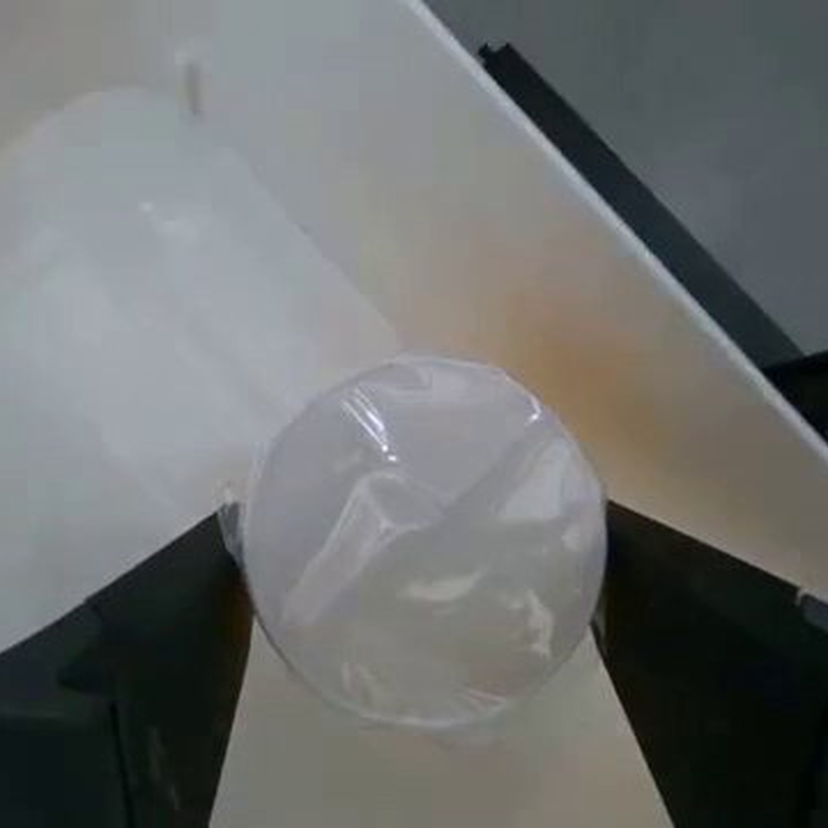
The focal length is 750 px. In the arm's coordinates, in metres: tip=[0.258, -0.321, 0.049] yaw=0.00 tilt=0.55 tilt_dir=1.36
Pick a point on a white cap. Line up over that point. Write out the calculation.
White cap: at (426, 603)
Spot straight below the gripper: (429, 543)
Error right in the picture ≈ -0.005 m
Error up in the picture ≈ -0.007 m
Picture right, in the arm's axes = (cos(yaw), sin(yaw)) = (cos(0.00), sin(0.00)) = (1.000, 0.000)
Picture up, in the arm's axes = (-sin(yaw), cos(yaw)) = (0.000, 1.000)
Move = error right × picture right + error up × picture up = -0.005 × (1.000, 0.000) + (-0.007) × (0.000, 1.000) = (-0.005, -0.007) m
Target = tip + move = (0.258, -0.321) + (-0.005, -0.007) = (0.253, -0.328) m
Length of the move = √((-0.005)² + (-0.007)²) = 0.009 m
Lined up already (within 0.02 m)? 0.009 < 0.02, so yes
